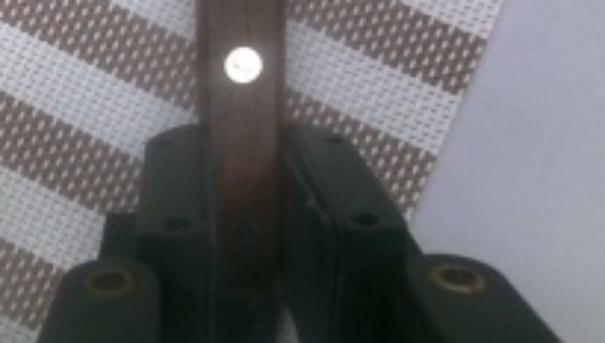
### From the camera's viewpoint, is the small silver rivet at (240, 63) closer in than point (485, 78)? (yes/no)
yes

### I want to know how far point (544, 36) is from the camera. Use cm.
12.1 cm

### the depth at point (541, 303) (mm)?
119 mm

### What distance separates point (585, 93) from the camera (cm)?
12.2 cm

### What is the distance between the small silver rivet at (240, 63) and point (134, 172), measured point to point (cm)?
3.2 cm

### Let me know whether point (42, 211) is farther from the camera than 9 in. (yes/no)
no

